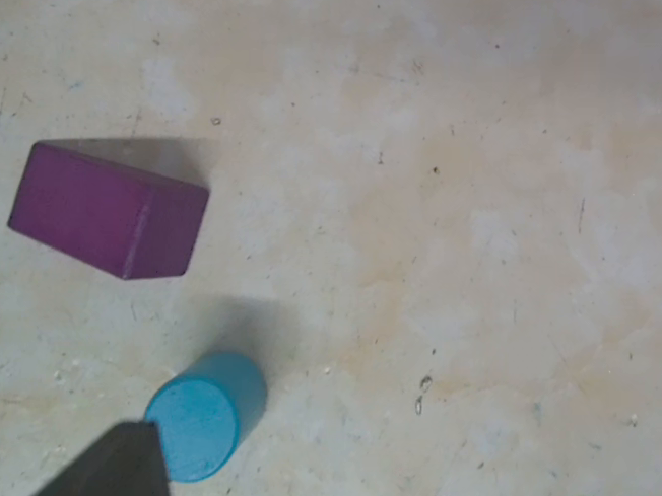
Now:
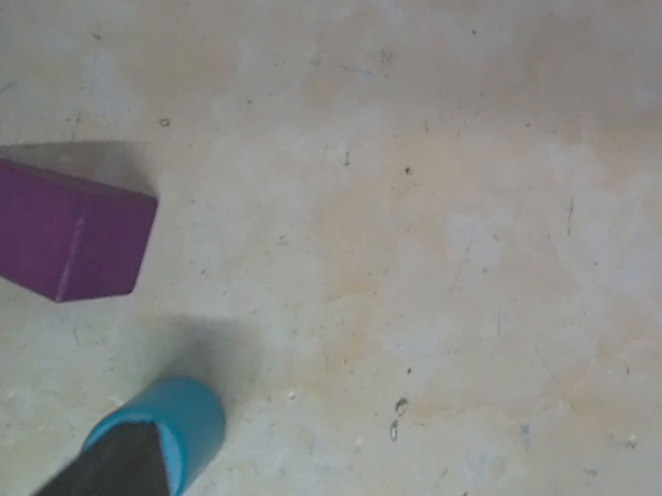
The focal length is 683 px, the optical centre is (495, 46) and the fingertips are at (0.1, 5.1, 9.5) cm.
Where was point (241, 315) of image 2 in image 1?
[283, 297]
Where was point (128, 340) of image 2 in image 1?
[180, 317]
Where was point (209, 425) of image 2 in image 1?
[253, 395]
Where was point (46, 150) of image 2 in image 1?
[109, 144]
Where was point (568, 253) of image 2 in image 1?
[578, 248]
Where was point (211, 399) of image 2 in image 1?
[255, 372]
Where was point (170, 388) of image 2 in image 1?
[218, 361]
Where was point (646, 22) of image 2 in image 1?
[653, 41]
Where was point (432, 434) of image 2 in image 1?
[453, 409]
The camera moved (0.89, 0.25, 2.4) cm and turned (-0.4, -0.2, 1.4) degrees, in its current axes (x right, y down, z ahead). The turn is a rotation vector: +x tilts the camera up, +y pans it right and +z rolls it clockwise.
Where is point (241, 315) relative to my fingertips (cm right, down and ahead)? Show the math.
In image 1: (283, 297)
Lens distortion: small
Corrected for the turn = (283, 297) rotated by (0.4, 0.2, -1.4) degrees = (292, 296)
Disparity in x = 292 - 241 = 51 px
Pixels from centre = 292 - 495 = -203 px
Depth = (focal length · move right - pixels from centre · move ahead) / disparity = (683 · 0.89 - (-203) · 2.4) / 51 = (607.87 - (-487.2)) / 51 = 1095.07 / 51 = 21.5 cm
Right of the camera ≈ -8.0 cm
Down from the camera ≈ 7.9 cm
Offset = (right, down, depth) - fingertips = (-8.0, 7.9, 21.5) - (0.1, 5.1, 9.5) = (-8.1, 2.8, 12.0) cm
Is that point where the fingertips would close? no
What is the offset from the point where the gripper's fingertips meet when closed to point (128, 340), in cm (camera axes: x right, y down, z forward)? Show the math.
In image 1: (180, 317)
Lens distortion: small
Corrected for the turn = (180, 317) rotated by (0.4, 0.2, -1.4) degrees = (190, 319)
Disparity in x = 190 - 128 = 62 px
Pixels from centre = 190 - 495 = -305 px
Depth = (focal length · move right - pixels from centre · move ahead) / disparity = (683 · 0.89 - (-305) · 2.4) / 62 = (607.87 - (-732)) / 62 = 1339.87 / 62 = 21.6 cm
Right of the camera ≈ -11.6 cm
Down from the camera ≈ 8.6 cm
Offset = (right, down, depth) - fingertips = (-11.6, 8.6, 21.6) - (0.1, 5.1, 9.5) = (-11.7, 3.5, 12.1) cm
Is that point where the fingertips would close? no
